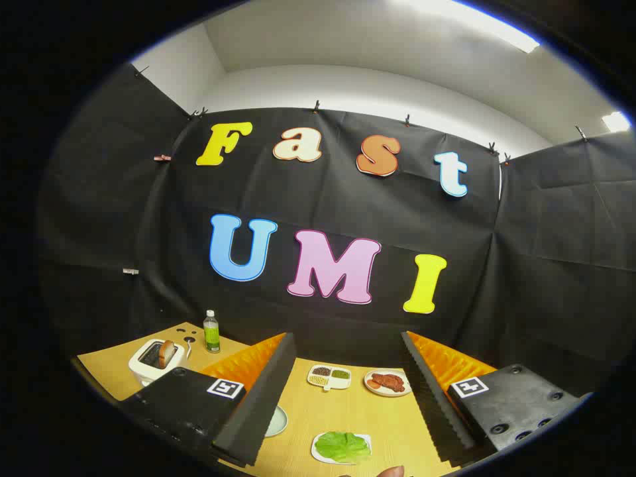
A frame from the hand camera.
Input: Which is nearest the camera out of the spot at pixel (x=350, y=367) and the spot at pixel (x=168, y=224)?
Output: spot at pixel (x=350, y=367)
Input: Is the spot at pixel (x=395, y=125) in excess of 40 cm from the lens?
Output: Yes
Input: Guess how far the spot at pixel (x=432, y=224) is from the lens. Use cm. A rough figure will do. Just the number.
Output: 88
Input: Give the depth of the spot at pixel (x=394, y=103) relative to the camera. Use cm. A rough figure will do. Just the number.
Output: 105
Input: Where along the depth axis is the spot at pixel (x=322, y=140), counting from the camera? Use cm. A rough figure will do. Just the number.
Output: 98
